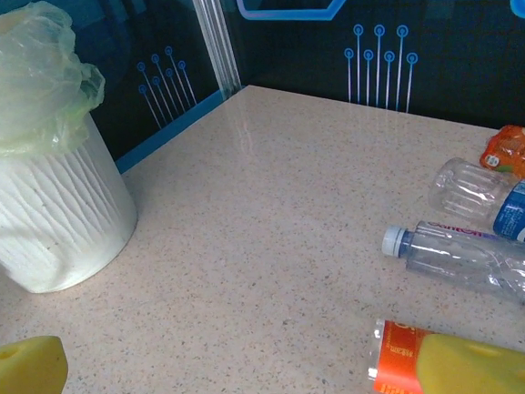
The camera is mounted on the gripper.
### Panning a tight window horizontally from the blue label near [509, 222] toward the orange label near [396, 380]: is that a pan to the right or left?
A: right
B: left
B

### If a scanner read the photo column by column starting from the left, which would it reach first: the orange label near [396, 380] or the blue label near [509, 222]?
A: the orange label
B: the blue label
A

